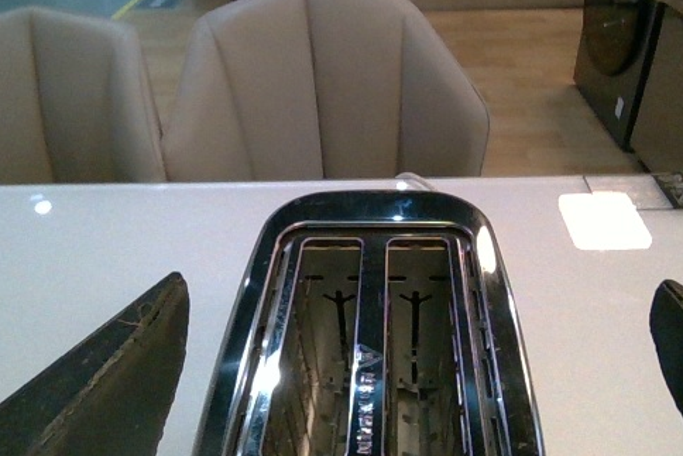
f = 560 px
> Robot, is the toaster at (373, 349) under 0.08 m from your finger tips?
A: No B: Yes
A: No
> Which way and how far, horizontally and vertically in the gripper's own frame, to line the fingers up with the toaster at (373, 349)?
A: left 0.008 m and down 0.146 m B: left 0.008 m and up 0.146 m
A: left 0.008 m and down 0.146 m
